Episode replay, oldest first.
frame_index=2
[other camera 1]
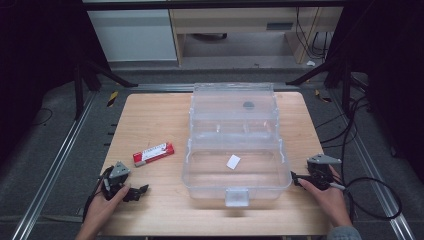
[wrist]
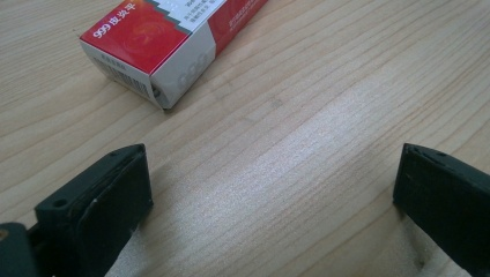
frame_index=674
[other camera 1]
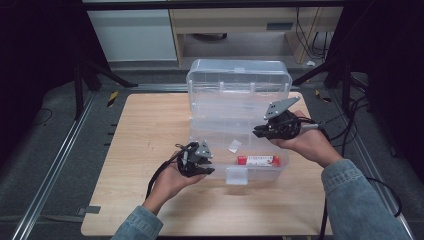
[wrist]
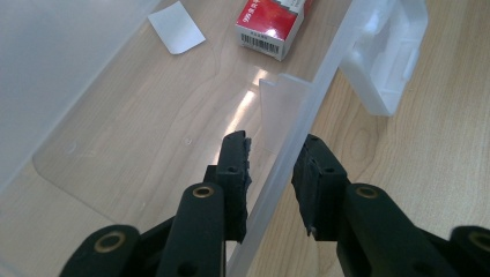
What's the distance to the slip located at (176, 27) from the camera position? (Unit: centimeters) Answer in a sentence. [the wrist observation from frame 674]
The slip located at (176, 27) has a depth from the camera of 21.8 centimeters.
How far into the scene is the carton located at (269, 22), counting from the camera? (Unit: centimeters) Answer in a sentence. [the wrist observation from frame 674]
The carton located at (269, 22) has a depth from the camera of 18.1 centimeters.
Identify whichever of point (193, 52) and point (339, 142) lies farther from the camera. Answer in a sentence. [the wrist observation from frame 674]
Ranking point (193, 52) and point (339, 142) by depth, the farther comes out as point (193, 52).
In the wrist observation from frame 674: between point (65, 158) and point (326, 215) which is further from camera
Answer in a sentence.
Seen from the camera, of point (65, 158) and point (326, 215) the further one is point (65, 158).
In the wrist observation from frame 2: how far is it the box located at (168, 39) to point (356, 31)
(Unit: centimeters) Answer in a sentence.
The distance from the box located at (168, 39) to point (356, 31) is 9.9 centimeters.
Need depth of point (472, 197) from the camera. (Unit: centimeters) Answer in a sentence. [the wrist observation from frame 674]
Measured from the camera, point (472, 197) is 15.9 centimeters away.
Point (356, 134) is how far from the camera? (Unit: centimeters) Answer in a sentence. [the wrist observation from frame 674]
Point (356, 134) appears at a camera distance of 17.7 centimeters.
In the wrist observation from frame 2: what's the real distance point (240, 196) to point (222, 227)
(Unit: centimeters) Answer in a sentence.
The actual distance between point (240, 196) and point (222, 227) is close to 1.3 centimeters.
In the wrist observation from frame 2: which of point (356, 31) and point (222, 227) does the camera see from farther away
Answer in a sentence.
Of the pair point (356, 31) and point (222, 227), the one farther out is point (356, 31).
